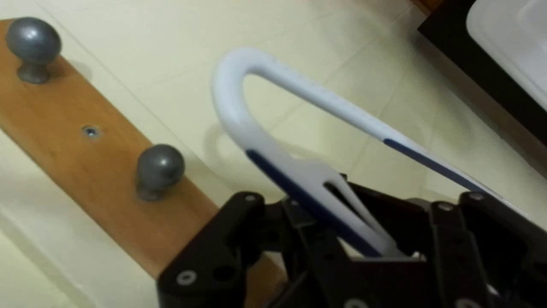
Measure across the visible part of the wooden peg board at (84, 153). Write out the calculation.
True size ≈ 4.7 cm
Opposite edges: (56, 183), (122, 115)
Apparent size = sqrt((122 - 56)^2 + (183 - 115)^2) = 95 px
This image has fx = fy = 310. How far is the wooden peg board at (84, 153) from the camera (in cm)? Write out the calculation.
Distance = focal length * true size / apparent size = 310 * 4.7 / 95 = 15.3 cm
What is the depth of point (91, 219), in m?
0.15
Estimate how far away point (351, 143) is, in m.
0.36
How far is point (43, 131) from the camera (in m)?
0.14
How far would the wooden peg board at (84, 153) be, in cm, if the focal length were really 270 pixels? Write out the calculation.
Distance = focal length * true size / apparent size = 270 * 4.7 / 95 = 13.4 cm
